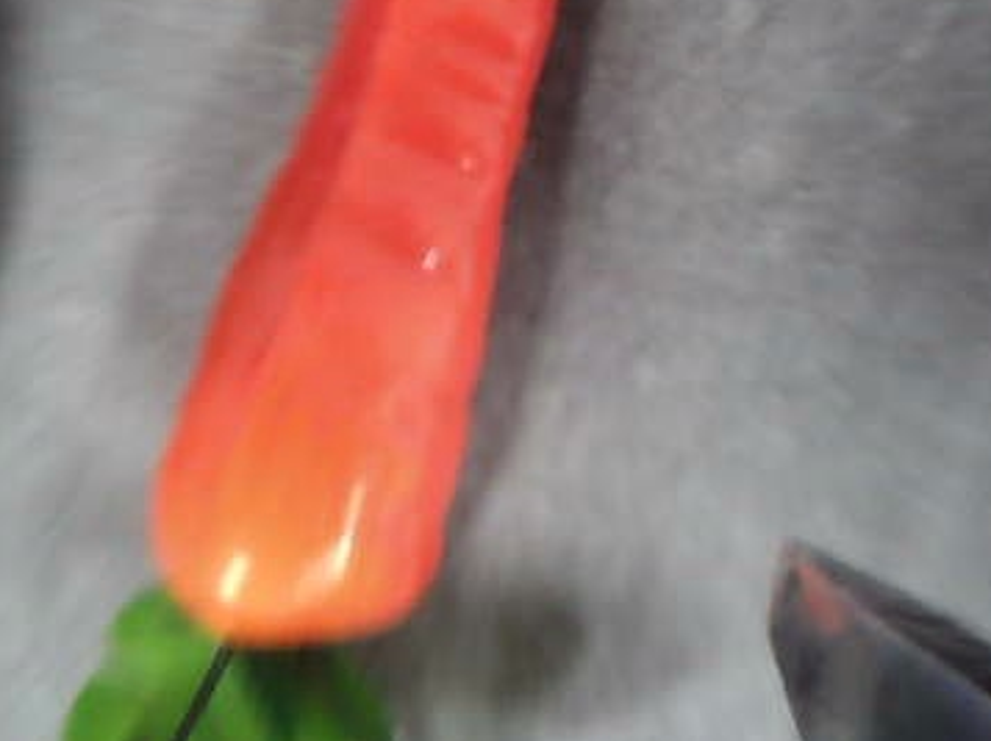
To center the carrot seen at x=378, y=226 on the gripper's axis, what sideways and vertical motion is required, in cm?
Move 0.5 centimeters right and 2.5 centimeters up.
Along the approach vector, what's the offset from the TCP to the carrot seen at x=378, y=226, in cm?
4.6 centimeters ahead.
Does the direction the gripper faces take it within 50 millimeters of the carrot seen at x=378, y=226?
Yes
